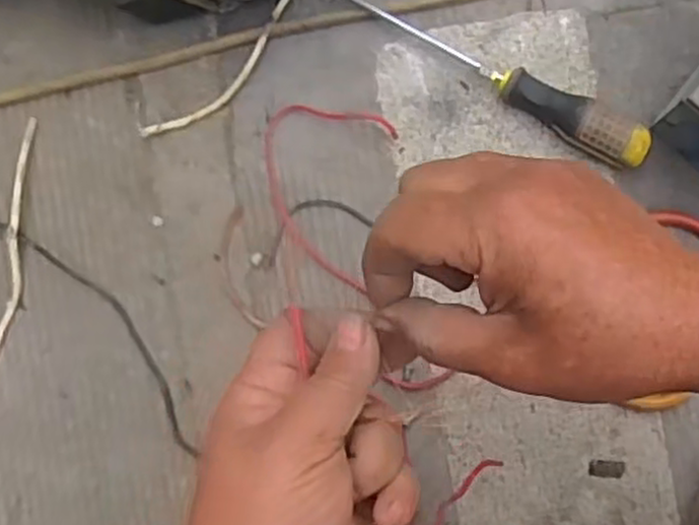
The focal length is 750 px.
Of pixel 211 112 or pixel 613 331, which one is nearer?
pixel 613 331

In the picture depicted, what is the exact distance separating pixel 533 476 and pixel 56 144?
1.347 ft

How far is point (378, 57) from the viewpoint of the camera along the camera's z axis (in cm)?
53.6

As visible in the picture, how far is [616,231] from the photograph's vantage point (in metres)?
0.23

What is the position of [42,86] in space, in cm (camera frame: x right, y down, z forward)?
(-21.3, -12.7, 58.8)

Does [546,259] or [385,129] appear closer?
[546,259]

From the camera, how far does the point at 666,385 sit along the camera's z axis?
0.23 m

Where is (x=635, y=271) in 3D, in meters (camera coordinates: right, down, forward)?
(0.090, 0.003, 0.224)

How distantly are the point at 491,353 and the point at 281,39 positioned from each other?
0.37 metres

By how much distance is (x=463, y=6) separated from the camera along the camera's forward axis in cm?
52.6

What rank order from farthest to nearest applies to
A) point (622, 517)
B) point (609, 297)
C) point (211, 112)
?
1. point (211, 112)
2. point (622, 517)
3. point (609, 297)

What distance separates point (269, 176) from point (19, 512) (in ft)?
0.95

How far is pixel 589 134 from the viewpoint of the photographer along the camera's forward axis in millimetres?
476

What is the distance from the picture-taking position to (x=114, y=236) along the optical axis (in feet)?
1.88

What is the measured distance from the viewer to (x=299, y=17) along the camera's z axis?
54.3 cm

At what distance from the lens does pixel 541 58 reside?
512mm

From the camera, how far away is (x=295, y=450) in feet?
0.86

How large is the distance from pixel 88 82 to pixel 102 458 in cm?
26.7

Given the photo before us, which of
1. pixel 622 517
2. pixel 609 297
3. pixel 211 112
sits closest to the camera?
pixel 609 297

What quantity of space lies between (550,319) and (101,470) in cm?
43.7

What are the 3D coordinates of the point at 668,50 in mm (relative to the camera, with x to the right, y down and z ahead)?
(227, -152, 496)

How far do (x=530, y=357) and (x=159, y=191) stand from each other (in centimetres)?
38.8

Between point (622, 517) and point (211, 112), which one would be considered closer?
point (622, 517)
